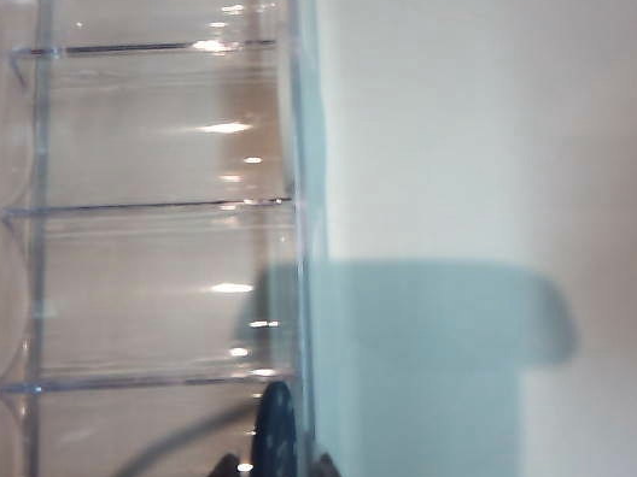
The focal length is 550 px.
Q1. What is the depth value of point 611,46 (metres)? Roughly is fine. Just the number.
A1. 0.15

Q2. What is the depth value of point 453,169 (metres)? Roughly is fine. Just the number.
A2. 0.14

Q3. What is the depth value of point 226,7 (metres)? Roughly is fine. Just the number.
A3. 0.15

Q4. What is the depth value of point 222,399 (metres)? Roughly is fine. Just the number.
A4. 0.14

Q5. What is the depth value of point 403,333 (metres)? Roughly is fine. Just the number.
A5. 0.14

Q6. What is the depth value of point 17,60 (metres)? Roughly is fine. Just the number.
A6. 0.15

